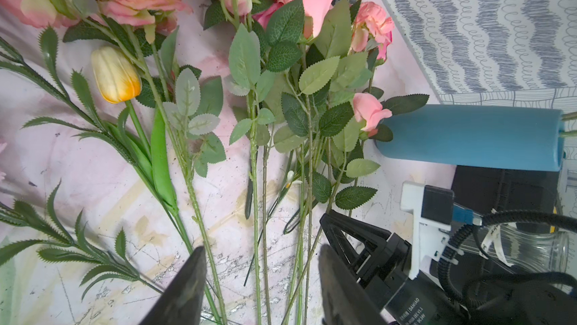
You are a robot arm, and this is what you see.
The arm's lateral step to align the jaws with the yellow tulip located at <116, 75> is 12.0 centimetres to the left.
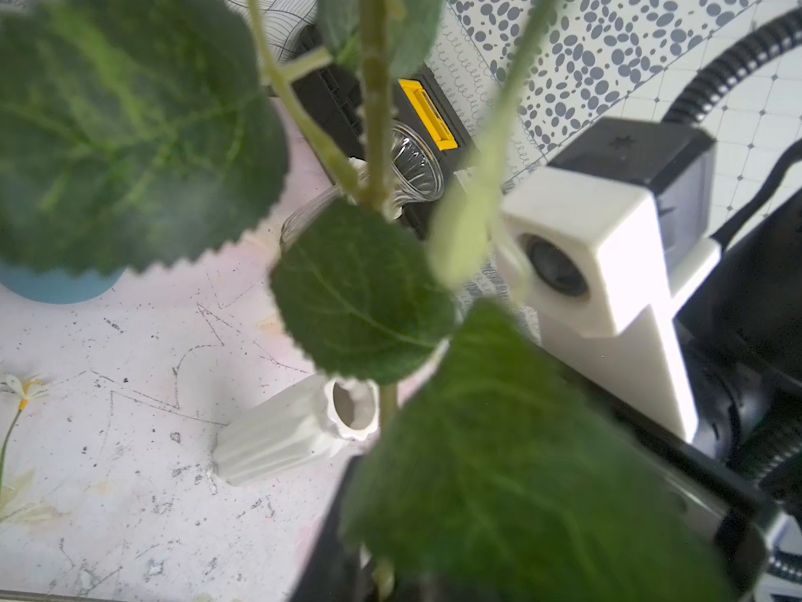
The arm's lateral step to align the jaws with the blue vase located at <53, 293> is 27.2 centimetres to the left.
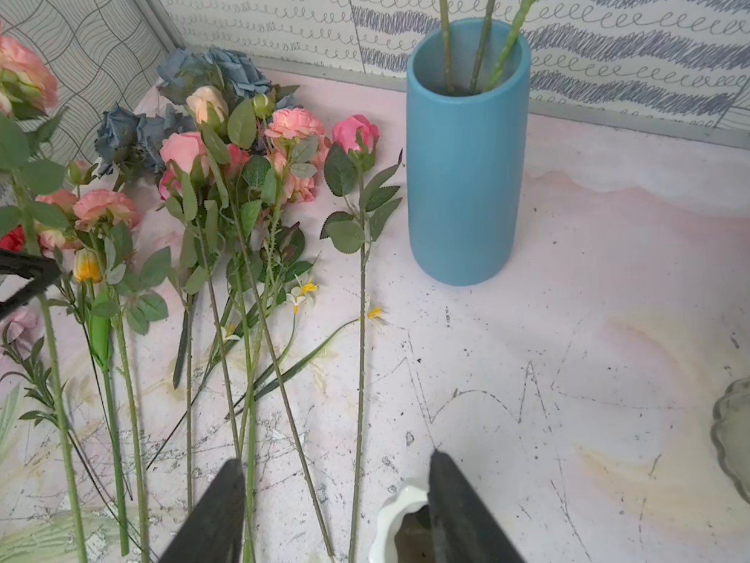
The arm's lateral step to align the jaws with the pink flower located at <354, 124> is 2.4 centimetres to the right.
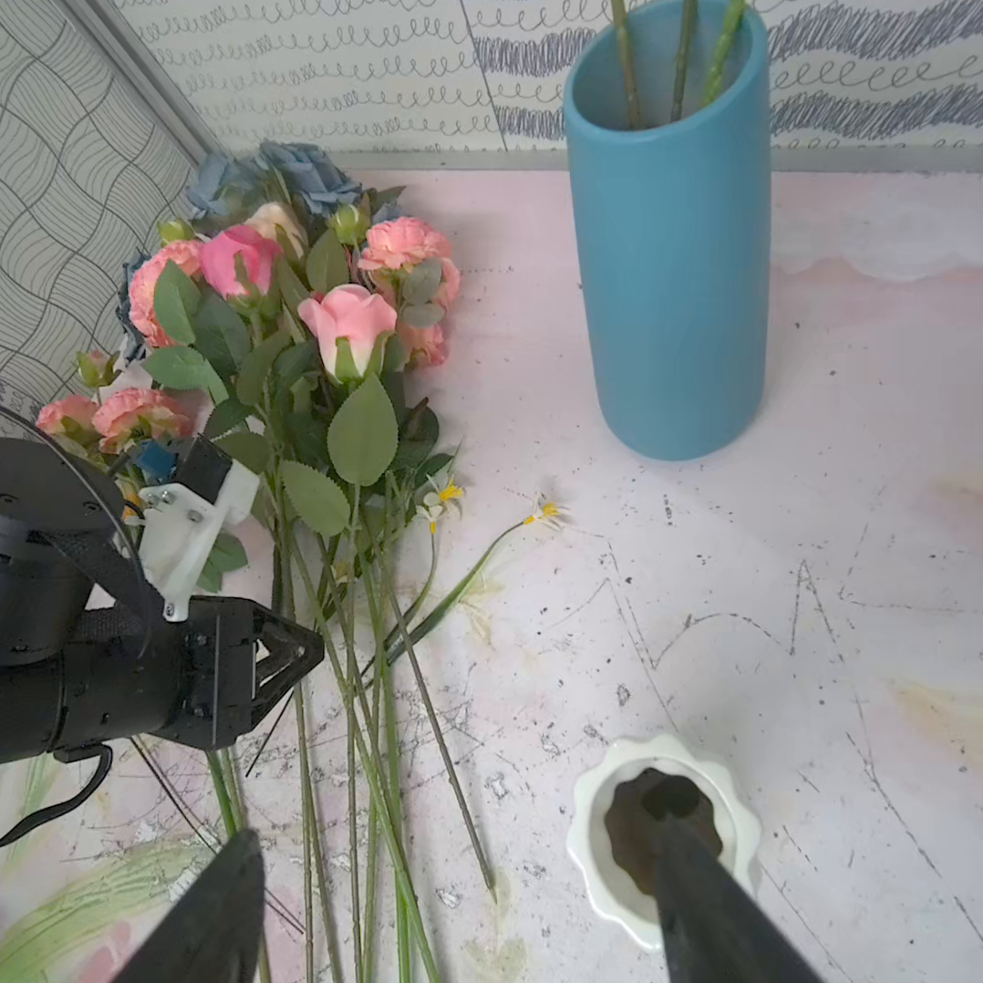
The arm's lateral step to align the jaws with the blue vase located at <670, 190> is 7.8 centimetres to the right.
